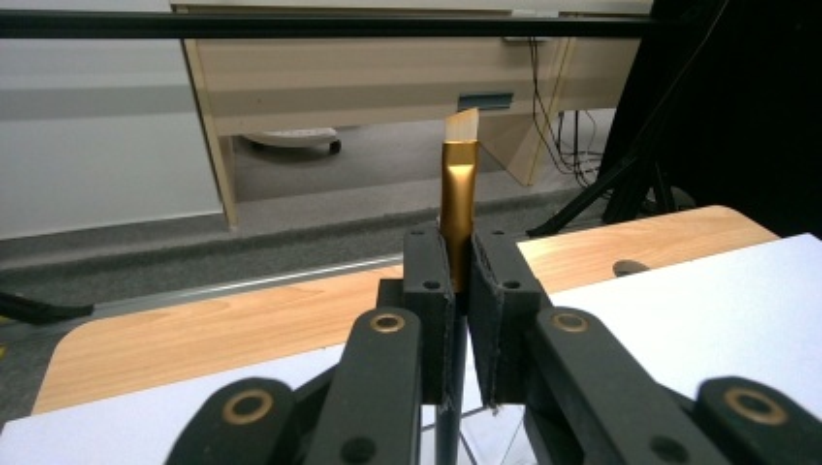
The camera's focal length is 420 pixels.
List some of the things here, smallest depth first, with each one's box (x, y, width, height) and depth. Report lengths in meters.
black metal bar: [529, 308, 198, 157]; 0.063 m
black metal bar: [304, 308, 117, 157]; 0.064 m
wooden desk: [33, 207, 744, 206]; 0.336 m
white paper sheet: [0, 234, 822, 231]; 0.400 m
black metal bar: [0, 10, 688, 29]; 0.938 m
black metal bar: [0, 293, 95, 33]; 1.010 m
black metal bar: [651, 161, 26, 52]; 1.394 m
black metal bar: [525, 155, 113, 83]; 1.409 m

